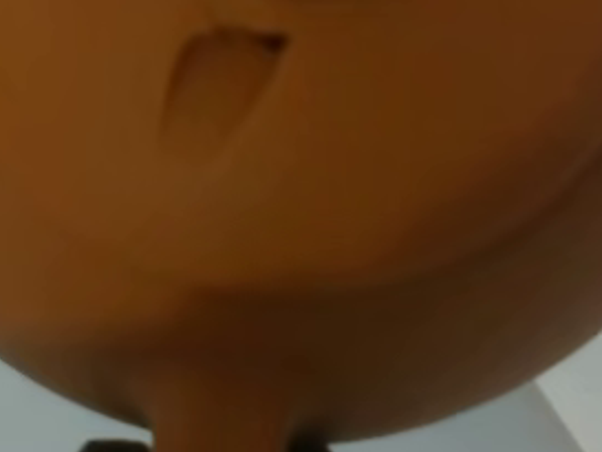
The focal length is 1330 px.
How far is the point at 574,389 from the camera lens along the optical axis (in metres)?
0.300

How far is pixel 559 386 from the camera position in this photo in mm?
304

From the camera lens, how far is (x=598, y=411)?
0.981 ft

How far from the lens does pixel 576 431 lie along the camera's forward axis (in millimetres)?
310
